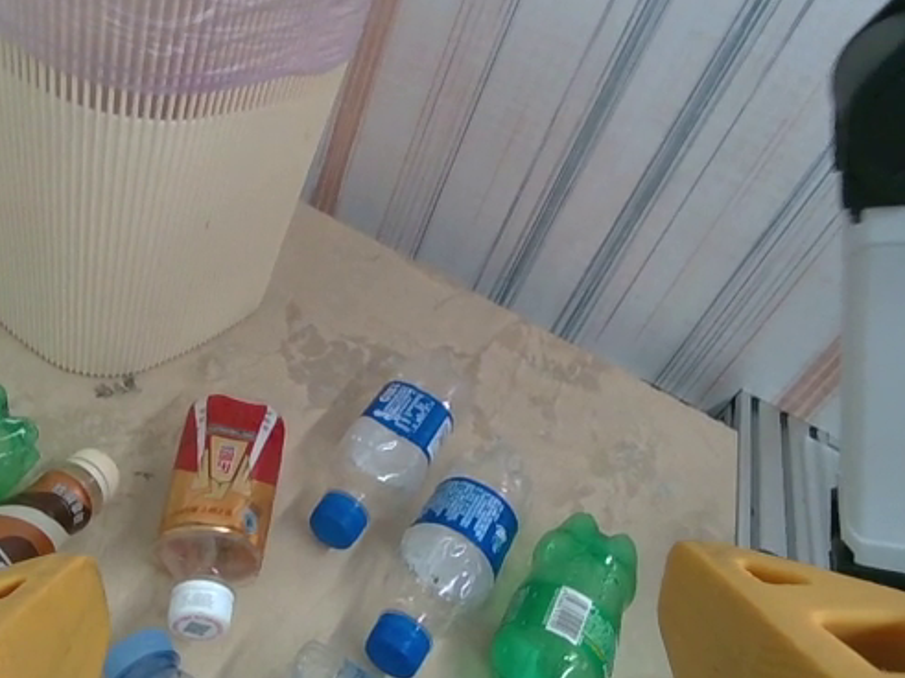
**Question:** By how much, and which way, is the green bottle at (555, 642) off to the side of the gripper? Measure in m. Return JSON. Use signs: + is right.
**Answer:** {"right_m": 0.09}

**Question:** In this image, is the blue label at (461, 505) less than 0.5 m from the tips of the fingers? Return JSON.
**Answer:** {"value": true}

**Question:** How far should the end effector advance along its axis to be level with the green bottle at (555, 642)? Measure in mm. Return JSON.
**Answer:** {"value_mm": 185}

